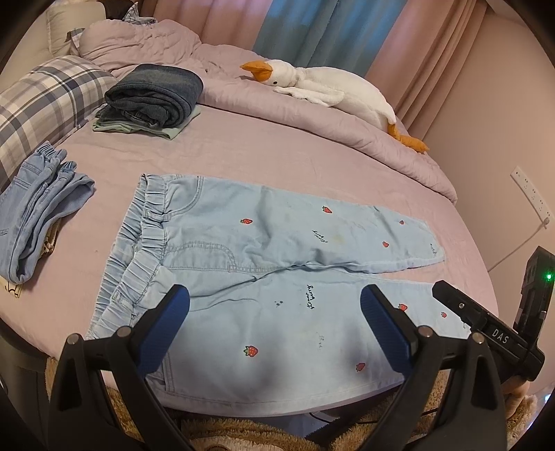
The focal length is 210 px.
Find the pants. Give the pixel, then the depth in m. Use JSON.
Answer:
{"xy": [277, 250], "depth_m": 0.247}

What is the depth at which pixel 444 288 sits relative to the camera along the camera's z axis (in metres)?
0.14

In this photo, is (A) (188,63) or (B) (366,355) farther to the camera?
(A) (188,63)

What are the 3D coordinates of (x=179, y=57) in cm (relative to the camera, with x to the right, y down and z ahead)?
(-42.8, -72.3, 62.1)

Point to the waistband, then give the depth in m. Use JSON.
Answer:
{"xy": [138, 243], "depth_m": 0.199}

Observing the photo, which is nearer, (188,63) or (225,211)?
(225,211)

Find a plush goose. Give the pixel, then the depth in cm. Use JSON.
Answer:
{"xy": [326, 86], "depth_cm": 67.2}

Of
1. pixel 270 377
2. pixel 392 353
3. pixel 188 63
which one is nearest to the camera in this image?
pixel 392 353

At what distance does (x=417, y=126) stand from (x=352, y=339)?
171.5 cm

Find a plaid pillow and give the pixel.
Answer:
(45, 97)

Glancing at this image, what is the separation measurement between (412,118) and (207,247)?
1.70 metres

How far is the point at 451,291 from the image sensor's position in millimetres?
128

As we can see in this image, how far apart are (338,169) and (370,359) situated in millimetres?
429

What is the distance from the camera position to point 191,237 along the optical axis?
230 mm

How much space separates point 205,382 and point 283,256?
0.17 m

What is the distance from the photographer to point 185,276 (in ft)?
0.68

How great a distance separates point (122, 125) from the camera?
1.075 ft

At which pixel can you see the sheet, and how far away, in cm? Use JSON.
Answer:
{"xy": [242, 162], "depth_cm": 39.4}

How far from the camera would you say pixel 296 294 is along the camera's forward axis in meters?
0.25

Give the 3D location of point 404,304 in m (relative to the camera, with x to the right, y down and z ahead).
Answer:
(0.213, 0.131, 0.298)

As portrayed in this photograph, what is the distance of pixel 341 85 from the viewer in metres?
0.66

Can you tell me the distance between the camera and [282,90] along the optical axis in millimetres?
603
